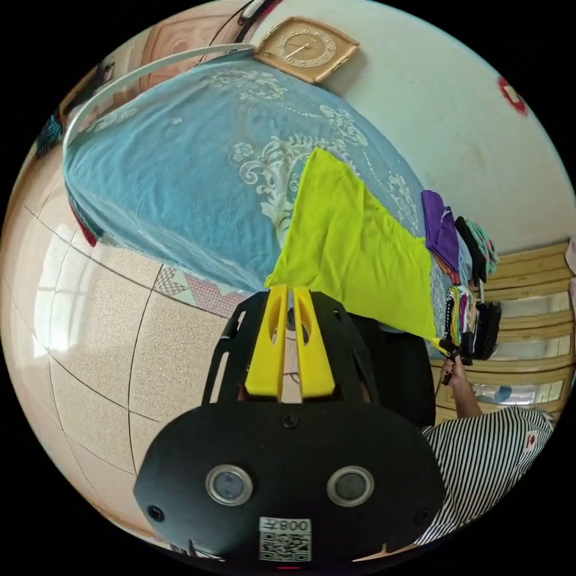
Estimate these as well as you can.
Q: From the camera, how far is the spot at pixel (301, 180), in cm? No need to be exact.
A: Close to 31 cm.
